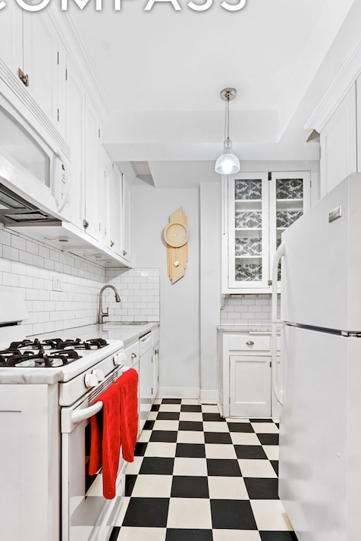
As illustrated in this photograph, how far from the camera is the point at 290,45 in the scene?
217cm

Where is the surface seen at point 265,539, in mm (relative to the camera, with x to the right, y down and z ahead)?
(389, 1240, 1485)

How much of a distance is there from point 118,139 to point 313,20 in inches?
60.2

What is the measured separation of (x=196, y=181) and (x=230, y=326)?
5.37 ft

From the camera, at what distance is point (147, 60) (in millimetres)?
2300

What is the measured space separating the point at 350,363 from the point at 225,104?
2376 mm

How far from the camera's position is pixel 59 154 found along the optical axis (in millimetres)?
1770

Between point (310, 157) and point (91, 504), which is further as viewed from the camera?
point (310, 157)

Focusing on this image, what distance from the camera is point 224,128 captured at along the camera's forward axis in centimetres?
286

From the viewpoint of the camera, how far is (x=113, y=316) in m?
3.96

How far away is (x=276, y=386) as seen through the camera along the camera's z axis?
1.69 m

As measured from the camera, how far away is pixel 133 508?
172 cm

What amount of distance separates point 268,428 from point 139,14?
303cm

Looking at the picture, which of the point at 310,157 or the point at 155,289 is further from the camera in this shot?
the point at 155,289

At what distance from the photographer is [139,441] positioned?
2559 mm

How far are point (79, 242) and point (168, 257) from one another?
1800mm

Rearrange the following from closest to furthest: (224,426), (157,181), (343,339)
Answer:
(343,339)
(224,426)
(157,181)

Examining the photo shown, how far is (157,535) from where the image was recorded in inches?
59.4

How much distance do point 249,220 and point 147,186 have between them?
1309 mm

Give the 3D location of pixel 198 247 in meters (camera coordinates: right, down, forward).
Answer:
(0.20, -0.25, 4.04)

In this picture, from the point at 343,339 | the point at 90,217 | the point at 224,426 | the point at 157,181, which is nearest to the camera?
the point at 343,339

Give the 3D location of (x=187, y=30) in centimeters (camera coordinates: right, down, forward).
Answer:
(4, -130, 206)
